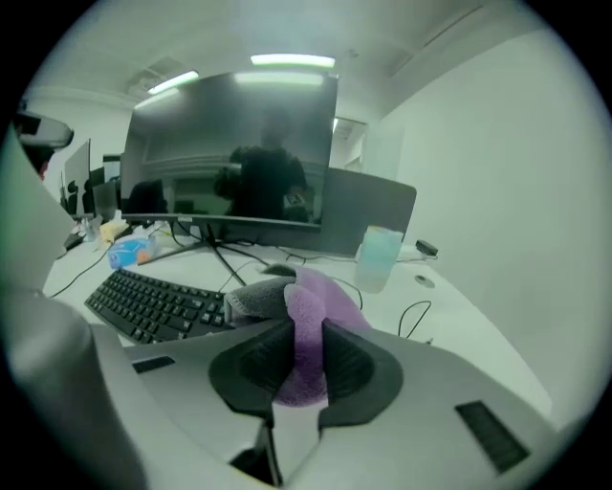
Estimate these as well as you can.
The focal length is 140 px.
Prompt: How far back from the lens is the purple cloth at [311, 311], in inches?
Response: about 3.8 inches

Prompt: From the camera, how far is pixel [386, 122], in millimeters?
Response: about 1920 millimeters

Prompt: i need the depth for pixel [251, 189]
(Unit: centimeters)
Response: about 27.5 centimeters

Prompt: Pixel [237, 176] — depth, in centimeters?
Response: about 26.5 centimeters

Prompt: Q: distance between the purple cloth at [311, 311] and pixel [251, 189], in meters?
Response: about 0.272 meters

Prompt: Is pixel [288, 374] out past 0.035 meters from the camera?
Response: yep

